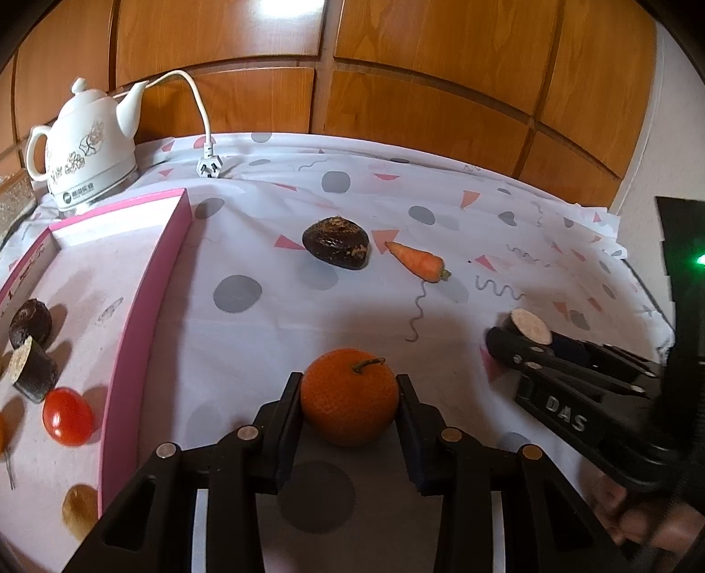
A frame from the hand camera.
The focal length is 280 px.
Question: Tell me the distance from the camera to pixel (426, 394). I need it in centimeters.
Answer: The depth is 13.3 cm.

Question: Pixel (508, 408) and pixel (249, 198): which of them is farther from the lens?
Answer: That's pixel (249, 198).

Question: Measure pixel (508, 408) to pixel (209, 286), straight line. I need it in centimeters.
Answer: approx 19.6 cm

Question: What distance is there between pixel (426, 394) and pixel (249, 198)? I need it in centimeters.
Answer: Approximately 22.4 cm.

Question: What's the distance from my viewpoint to pixel (209, 286)? I need it in centimeters.
Answer: Roughly 16.0 cm.

Question: Estimate the distance from the camera to pixel (260, 218). I need it in centimeters.
Answer: I'd estimate 22.7 cm.

